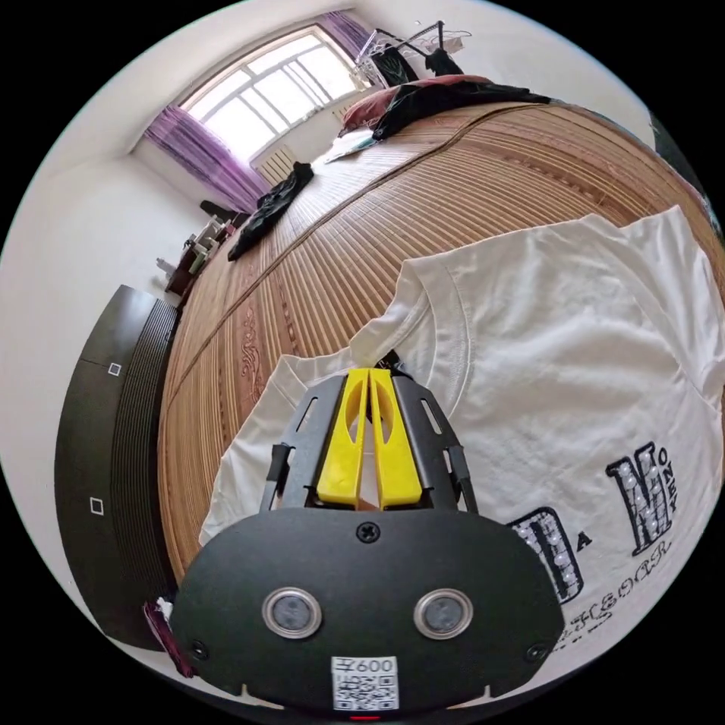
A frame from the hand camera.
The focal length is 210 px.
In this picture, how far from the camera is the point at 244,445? About 395 millimeters
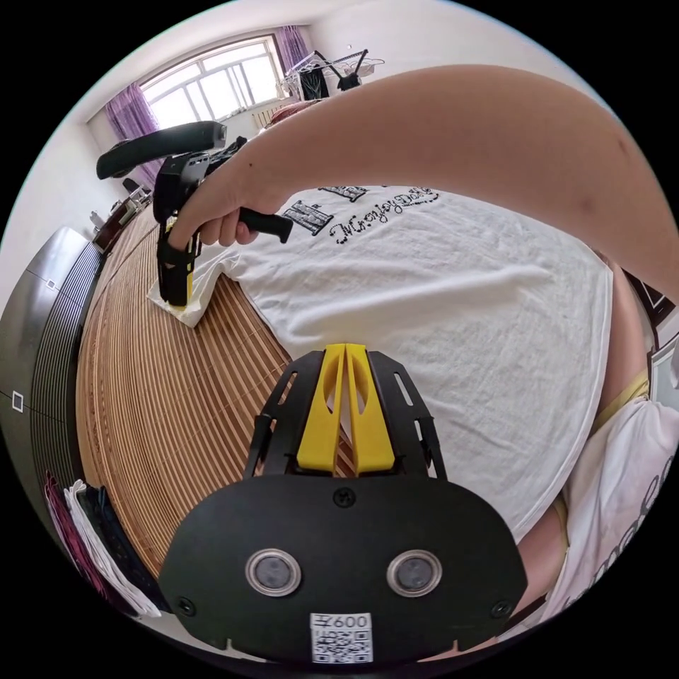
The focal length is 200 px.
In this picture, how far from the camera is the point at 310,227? About 430 millimeters
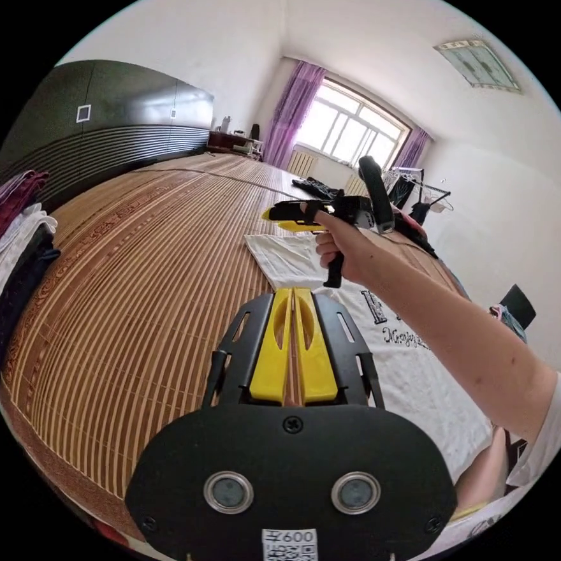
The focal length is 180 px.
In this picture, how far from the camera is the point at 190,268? About 467 millimeters
